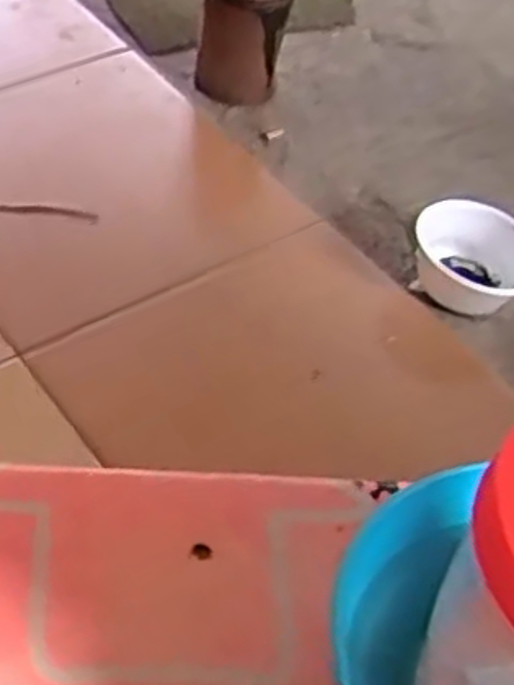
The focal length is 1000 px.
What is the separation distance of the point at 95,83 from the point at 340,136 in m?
0.329

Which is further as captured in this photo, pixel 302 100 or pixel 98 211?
pixel 302 100

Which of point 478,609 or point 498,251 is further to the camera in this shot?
point 498,251

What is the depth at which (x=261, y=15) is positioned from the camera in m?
1.259

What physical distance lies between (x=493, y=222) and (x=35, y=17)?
71.2 cm

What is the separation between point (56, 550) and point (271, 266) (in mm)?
757

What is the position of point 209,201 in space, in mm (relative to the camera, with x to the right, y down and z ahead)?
(-59, -173, 1222)

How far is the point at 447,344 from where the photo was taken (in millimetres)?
1098

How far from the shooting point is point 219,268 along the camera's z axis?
111.2cm

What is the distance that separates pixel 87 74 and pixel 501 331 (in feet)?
2.073

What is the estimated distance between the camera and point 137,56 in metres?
1.357

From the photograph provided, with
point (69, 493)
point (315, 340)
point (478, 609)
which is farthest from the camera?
point (315, 340)

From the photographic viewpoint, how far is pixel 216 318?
3.476 ft

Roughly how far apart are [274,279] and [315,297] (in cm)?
5.3

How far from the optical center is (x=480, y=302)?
1.080 meters

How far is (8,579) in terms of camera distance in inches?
14.93

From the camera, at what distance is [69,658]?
14.22 inches

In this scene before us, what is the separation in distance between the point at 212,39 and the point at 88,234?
1.137 feet

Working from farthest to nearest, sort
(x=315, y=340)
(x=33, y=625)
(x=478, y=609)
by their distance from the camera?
(x=315, y=340), (x=33, y=625), (x=478, y=609)

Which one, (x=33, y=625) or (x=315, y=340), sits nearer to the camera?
(x=33, y=625)

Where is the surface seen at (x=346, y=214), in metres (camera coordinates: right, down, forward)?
(0.109, -0.157, 1.235)

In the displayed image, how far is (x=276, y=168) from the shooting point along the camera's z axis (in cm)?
128.7

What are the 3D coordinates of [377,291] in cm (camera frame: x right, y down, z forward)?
(13.3, -5.7, 112.0)
